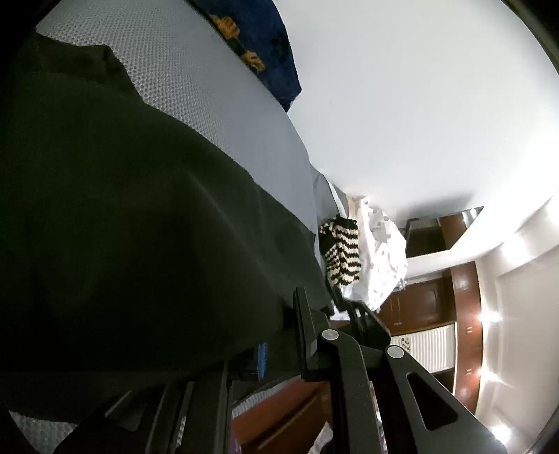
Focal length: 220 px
[INFO] camera depth of the black-and-cream striped garment at (341, 251): 745mm
[INFO] distance camera to the white wall at (402, 105): 505mm
[INFO] the surface at (233, 118) z-depth: 271mm
[INFO] more remote of the surface at (284, 75) and the surface at (430, 321): The surface at (430, 321)
[INFO] the surface at (418, 347) observed depth: 2829mm
[INFO] estimated 3D distance, the white wall at (402, 105) to the black-and-cream striped garment at (341, 251): 553mm
